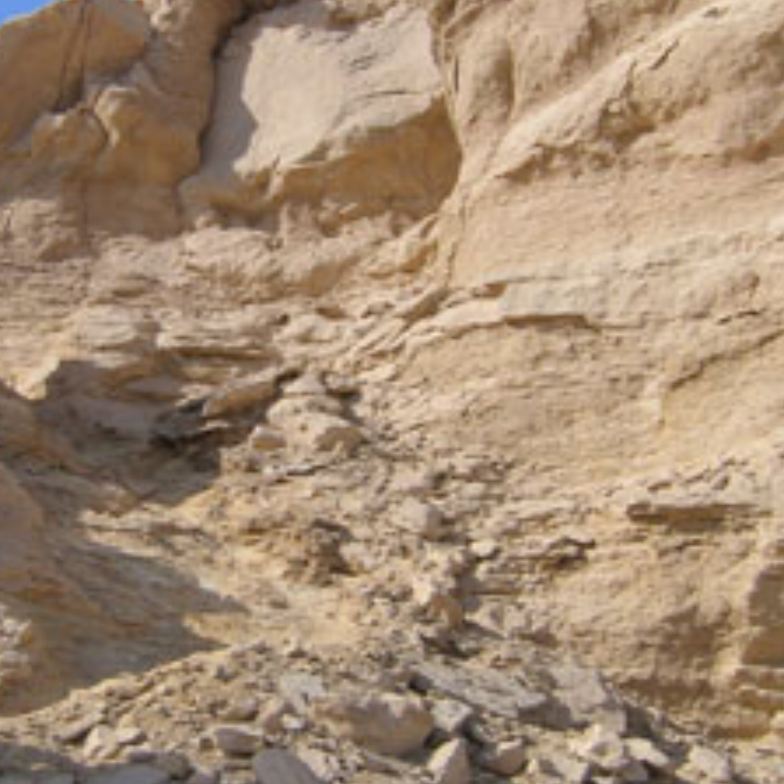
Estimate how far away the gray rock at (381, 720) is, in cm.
468.8
